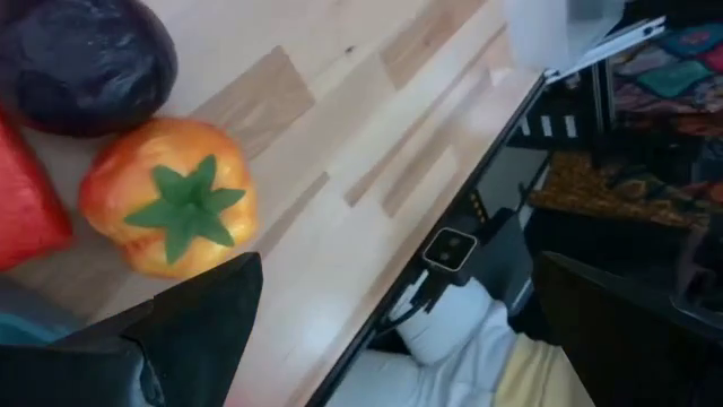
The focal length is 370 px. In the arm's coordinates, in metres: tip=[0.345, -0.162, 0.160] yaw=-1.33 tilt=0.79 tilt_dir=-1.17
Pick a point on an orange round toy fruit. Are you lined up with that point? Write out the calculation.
Orange round toy fruit: at (170, 191)
Spot straight below the gripper: (242, 212)
Gap right in the picture ≈ -0.031 m
Gap up in the picture ≈ 0.016 m
Picture right, in the arm's axes = (cos(yaw), sin(yaw)) = (cos(-1.33), sin(-1.33)) = (0.238, -0.971)
Picture up, in the arm's axes = (-sin(yaw), cos(yaw)) = (0.971, 0.238)
Move = gap right × picture right + gap up × picture up = -0.031 × (0.238, -0.971) + 0.016 × (0.971, 0.238) = (0.008, 0.034) m
New position = tip + move = (0.345, -0.162) + (0.008, 0.034) = (0.353, -0.128) m
Distance to move = √(0.008² + 0.034²) = 0.035 m
Lined up (within 0.02 m)? 0.035 ≥ 0.02, so no
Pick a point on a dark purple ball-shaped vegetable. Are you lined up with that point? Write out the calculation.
Dark purple ball-shaped vegetable: at (88, 62)
Spot straight below the gripper: (242, 212)
Gap right in the picture ≈ -0.052 m
Gap up in the picture ≈ 0.065 m
Picture right, in the arm's axes = (cos(yaw), sin(yaw)) = (cos(-1.33), sin(-1.33)) = (0.238, -0.971)
Picture up, in the arm's axes = (-sin(yaw), cos(yaw)) = (0.971, 0.238)
Move = gap right × picture right + gap up × picture up = -0.052 × (0.238, -0.971) + 0.065 × (0.971, 0.238) = (0.051, 0.066) m
New position = tip + move = (0.345, -0.162) + (0.051, 0.066) = (0.396, -0.096) m
Distance to move = √(0.051² + 0.066²) = 0.083 m
Lined up (within 0.02 m)? 0.083 ≥ 0.02, so no
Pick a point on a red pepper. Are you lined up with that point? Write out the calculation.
Red pepper: at (36, 231)
Spot straight below the gripper: (242, 212)
Gap right in the picture ≈ -0.075 m
Gap up in the picture ≈ 0.001 m
Picture right, in the arm's axes = (cos(yaw), sin(yaw)) = (cos(-1.33), sin(-1.33)) = (0.238, -0.971)
Picture up, in the arm's axes = (-sin(yaw), cos(yaw)) = (0.971, 0.238)
Move = gap right × picture right + gap up × picture up = -0.075 × (0.238, -0.971) + 0.001 × (0.971, 0.238) = (-0.017, 0.073) m
New position = tip + move = (0.345, -0.162) + (-0.017, 0.073) = (0.328, -0.089) m
Distance to move = √((-0.017)² + 0.073²) = 0.075 m
Lined up (within 0.02 m)? 0.075 ≥ 0.02, so no
